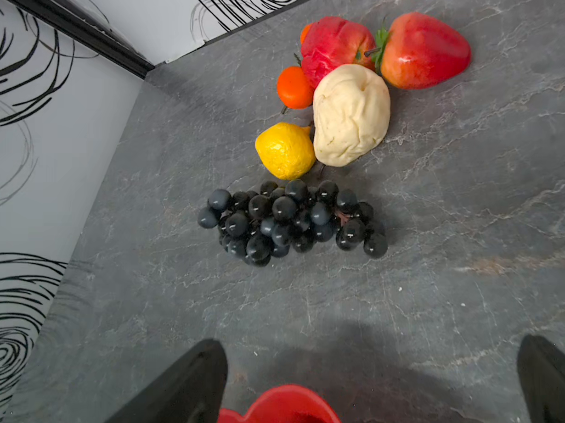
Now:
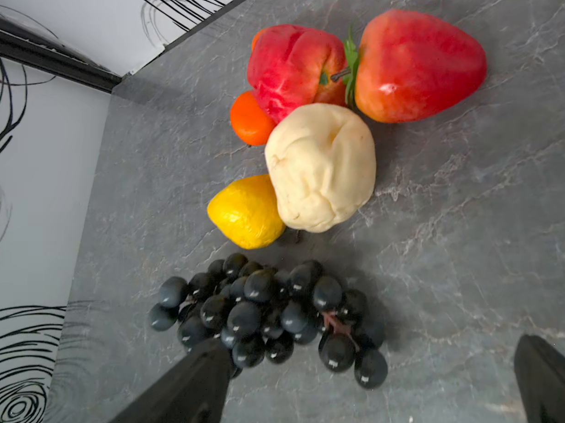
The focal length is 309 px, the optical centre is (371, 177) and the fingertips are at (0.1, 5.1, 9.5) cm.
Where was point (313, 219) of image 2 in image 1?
[343, 143]
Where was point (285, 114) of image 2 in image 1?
[329, 72]
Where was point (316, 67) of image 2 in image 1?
[354, 45]
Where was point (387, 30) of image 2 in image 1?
[409, 22]
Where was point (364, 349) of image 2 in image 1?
[371, 230]
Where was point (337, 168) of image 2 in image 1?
[367, 103]
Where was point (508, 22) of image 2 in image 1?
[487, 32]
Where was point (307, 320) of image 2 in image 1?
[330, 217]
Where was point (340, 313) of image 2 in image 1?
[353, 216]
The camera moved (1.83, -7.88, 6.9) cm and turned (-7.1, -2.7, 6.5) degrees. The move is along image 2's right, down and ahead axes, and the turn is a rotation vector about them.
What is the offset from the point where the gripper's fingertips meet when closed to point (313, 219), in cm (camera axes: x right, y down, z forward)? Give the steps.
Same point in image 1: (343, 143)
Lens distortion: small
Without the rotation = (343, 143) rotated by (7.1, 2.7, -6.5) degrees = (351, 106)
Disparity in y = 106 - 219 = -113 px
Pixels from centre = 106 - 177 = -71 px
Depth = (focal length * move down - pixels from centre * move ahead) / disparity = (309 * (-7.88) - (-71) * 6.9) / (-113) = (-2434.92 - (-489.9)) / (-113) = -1945.02 / (-113) = 17.2 cm
Right of the camera ≈ -3.3 cm
Down from the camera ≈ 2.2 cm
Offset = (right, down, depth) - fingertips = (-3.3, 2.2, 17.2) - (0.1, 5.1, 9.5) = (-3.4, -2.9, 7.7) cm
Would the fingertips close on that exact spot? no
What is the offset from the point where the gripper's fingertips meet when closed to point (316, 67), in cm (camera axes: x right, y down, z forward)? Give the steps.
Same point in image 1: (354, 45)
Lens distortion: small, but non-square pixels can throw off triangulation
Depth by eye ≈ 19.5 cm
Right of the camera ≈ -3.5 cm
Down from the camera ≈ -6.5 cm
Offset = (right, down, depth) - fingertips = (-3.5, -6.5, 19.5) - (0.1, 5.1, 9.5) = (-3.6, -11.6, 10.0) cm
Would the fingertips close on that exact spot? no
